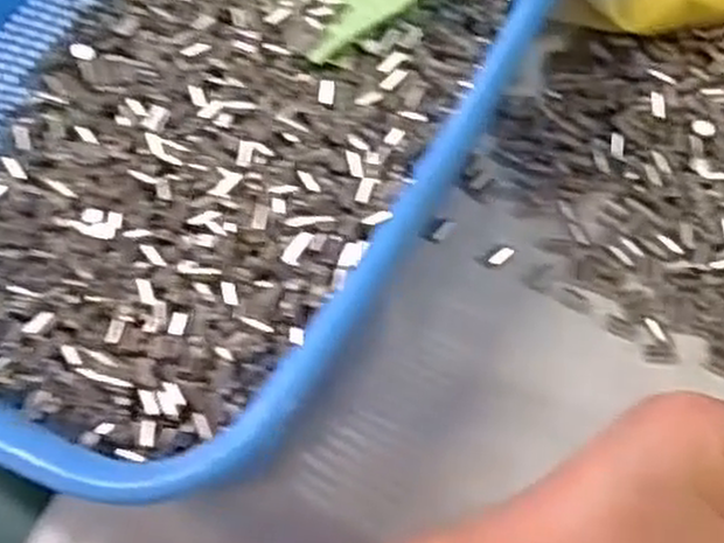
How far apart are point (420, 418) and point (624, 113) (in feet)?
0.506

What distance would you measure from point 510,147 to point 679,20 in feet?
0.292

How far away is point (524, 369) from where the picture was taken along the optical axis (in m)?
0.337

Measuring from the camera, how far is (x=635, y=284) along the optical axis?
1.145ft

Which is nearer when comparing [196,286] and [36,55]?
[196,286]

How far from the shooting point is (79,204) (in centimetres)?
36.8

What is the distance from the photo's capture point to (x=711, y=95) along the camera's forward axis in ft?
1.184

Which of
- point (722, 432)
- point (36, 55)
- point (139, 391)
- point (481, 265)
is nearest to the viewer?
point (722, 432)

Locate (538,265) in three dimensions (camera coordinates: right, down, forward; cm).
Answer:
(7.2, -0.3, 36.0)

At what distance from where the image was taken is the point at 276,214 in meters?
0.359

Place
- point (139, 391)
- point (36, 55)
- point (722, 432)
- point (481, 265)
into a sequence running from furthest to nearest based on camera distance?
point (36, 55) → point (481, 265) → point (139, 391) → point (722, 432)

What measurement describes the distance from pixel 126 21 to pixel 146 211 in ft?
0.313

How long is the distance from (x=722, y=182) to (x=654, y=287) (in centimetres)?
5.2

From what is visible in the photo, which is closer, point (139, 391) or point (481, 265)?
point (139, 391)

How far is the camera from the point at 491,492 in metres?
0.317

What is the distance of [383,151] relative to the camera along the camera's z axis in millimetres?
354

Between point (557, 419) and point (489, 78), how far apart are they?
0.126m

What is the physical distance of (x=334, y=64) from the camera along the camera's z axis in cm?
37.9

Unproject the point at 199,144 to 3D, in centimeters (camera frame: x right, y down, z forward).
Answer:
(-6.5, -5.2, 38.0)

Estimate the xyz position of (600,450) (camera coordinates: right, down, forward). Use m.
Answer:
(0.069, 0.052, 0.258)

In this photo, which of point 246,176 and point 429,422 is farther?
point 246,176

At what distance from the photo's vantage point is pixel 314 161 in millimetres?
360

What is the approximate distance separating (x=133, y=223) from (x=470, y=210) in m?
0.133
